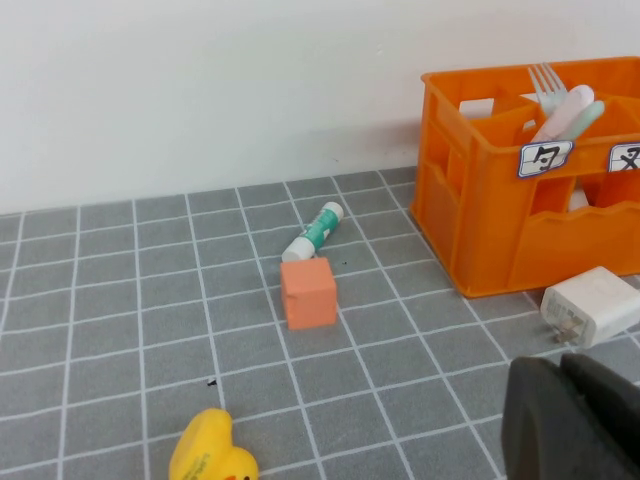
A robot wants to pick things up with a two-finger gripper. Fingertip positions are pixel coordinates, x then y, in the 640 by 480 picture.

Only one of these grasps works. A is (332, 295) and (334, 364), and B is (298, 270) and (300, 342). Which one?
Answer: B

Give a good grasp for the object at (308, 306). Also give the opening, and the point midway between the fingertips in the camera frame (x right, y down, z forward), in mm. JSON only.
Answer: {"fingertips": [[269, 307], [345, 298]], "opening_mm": 59, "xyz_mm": [-6, 42, 462]}

